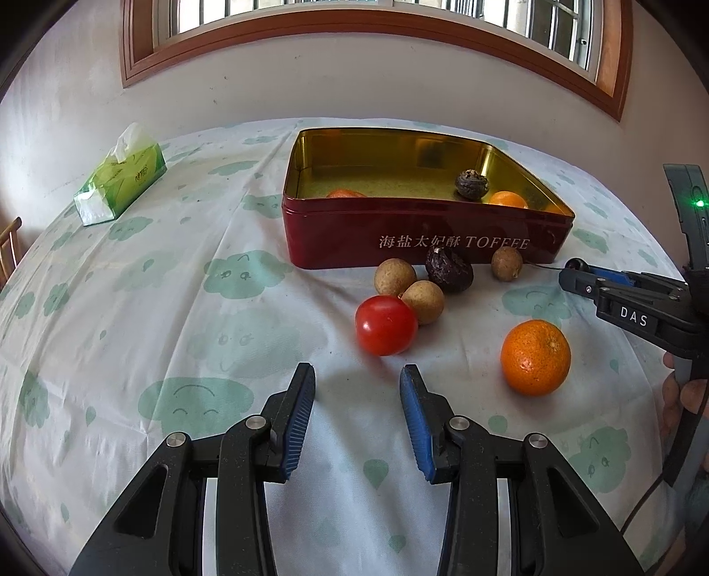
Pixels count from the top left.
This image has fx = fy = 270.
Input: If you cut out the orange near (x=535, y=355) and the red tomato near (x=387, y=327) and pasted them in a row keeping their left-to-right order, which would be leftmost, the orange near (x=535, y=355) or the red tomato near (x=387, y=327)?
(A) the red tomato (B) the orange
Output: A
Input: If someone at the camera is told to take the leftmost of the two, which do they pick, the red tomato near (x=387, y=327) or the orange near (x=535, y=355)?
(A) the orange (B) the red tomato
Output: B
